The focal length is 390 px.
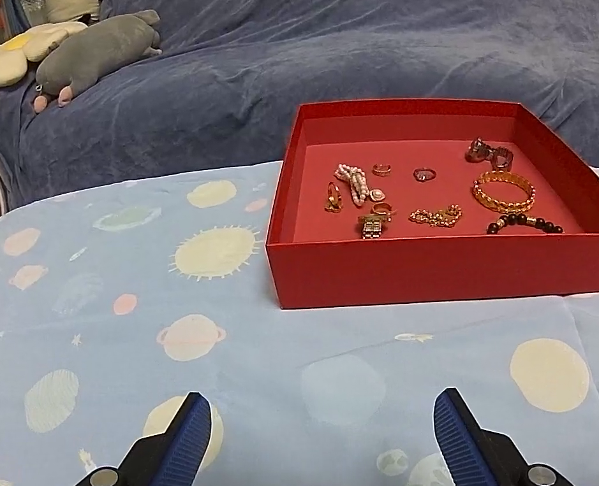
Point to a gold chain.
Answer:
[437, 216]

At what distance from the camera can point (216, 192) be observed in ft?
1.213

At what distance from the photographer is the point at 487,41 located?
0.850 metres

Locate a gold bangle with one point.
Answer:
[504,189]

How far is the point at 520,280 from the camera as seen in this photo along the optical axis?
21.1 cm

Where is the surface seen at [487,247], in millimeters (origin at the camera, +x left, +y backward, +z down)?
(-101, -198, 0)

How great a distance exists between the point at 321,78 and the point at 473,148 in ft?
1.652

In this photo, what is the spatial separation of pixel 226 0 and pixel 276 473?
135.3 centimetres

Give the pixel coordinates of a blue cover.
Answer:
[353, 25]

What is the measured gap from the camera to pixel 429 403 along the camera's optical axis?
0.176 m

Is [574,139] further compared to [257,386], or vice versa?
[574,139]

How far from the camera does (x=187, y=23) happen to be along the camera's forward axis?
1.189 m

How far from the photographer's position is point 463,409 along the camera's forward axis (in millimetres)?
94

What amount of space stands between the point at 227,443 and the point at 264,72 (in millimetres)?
790

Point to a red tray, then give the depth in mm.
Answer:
[448,270], 210 mm

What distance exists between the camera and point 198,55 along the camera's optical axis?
99.2 cm

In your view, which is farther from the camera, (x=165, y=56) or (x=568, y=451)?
(x=165, y=56)

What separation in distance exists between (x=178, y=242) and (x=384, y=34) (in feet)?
2.896

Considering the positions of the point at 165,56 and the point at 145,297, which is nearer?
the point at 145,297

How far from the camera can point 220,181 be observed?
0.387 metres

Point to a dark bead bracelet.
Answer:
(527, 221)

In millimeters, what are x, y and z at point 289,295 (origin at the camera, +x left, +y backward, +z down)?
(6, -231, 31)
